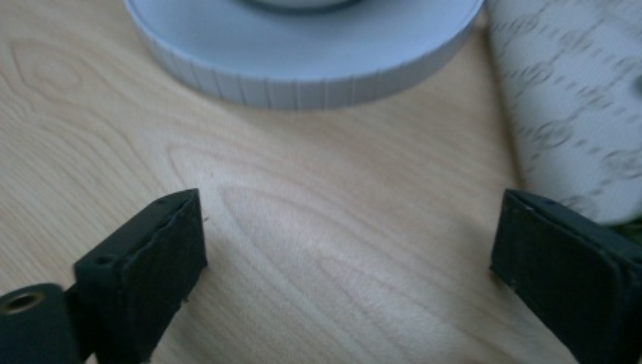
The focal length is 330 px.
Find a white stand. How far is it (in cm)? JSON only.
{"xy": [303, 56], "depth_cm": 12.2}
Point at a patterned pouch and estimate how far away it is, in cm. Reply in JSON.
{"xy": [576, 106], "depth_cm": 9.7}
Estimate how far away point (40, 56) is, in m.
0.141
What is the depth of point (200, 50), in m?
0.123
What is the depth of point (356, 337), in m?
0.090
